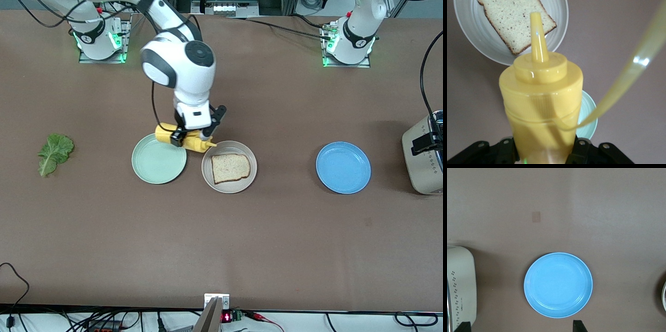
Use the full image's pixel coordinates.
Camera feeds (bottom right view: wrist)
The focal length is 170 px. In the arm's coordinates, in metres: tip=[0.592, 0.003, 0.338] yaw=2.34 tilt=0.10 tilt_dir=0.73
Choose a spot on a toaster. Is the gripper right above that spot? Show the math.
Toaster: pixel (457, 284)
Spot straight below the gripper: (530, 259)
Error right in the picture ≈ -0.158 m
Error up in the picture ≈ -0.027 m
Picture right, in the arm's axes = (cos(yaw), sin(yaw)) = (cos(2.34), sin(2.34)) = (-0.696, 0.718)
Picture up, in the arm's axes = (-sin(yaw), cos(yaw)) = (-0.718, -0.696)
Move = error right · picture right + error up · picture up = -0.158 · (-0.696, 0.718) + (-0.027) · (-0.718, -0.696) = (0.129, -0.095) m
Goal = tip + move = (0.592, 0.003) + (0.129, -0.095) = (0.721, -0.092) m
Length of the move = √(0.129² + (-0.095)²) = 0.160 m
Lined up (within 0.02 m)? 0.160 ≥ 0.02, so no
